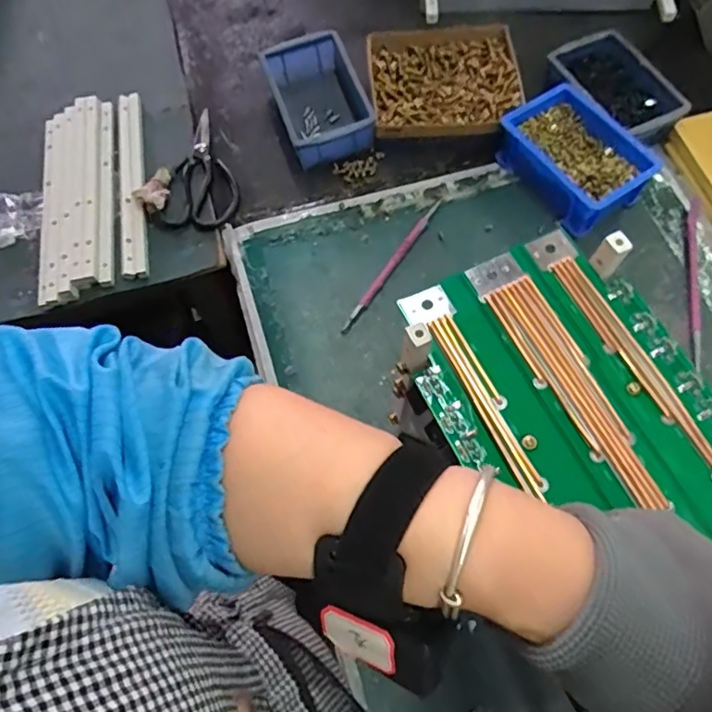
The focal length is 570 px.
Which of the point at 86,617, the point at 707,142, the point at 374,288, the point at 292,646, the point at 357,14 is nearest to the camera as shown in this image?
the point at 86,617

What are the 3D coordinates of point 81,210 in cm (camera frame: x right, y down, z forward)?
(-28.9, -15.3, 60.1)

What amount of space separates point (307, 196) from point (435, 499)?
49.0cm

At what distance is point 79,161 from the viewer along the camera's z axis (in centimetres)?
63.7

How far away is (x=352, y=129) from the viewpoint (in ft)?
2.005

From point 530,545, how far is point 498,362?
136 mm

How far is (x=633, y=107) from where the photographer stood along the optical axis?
2.114ft

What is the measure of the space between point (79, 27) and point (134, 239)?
389 millimetres

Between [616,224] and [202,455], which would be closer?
[202,455]

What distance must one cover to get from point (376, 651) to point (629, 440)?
16.5 cm

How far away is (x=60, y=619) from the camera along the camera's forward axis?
0.176 meters

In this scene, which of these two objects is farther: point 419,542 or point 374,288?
point 374,288

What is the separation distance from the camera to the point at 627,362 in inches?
12.31

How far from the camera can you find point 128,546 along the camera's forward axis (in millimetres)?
220

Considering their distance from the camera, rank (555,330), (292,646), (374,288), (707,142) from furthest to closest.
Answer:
(707,142) > (374,288) > (292,646) > (555,330)

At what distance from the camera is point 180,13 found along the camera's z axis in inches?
30.57

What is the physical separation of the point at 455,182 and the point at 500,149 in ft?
0.201

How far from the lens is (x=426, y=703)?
17.61 inches

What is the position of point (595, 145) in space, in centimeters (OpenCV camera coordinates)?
(26.2, -23.0, 62.5)

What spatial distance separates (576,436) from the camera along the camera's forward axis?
0.298 m

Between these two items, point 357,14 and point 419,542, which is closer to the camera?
point 419,542

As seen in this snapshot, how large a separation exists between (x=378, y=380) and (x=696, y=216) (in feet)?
1.256

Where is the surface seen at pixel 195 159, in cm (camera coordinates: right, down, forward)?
(-18.3, -22.5, 65.2)
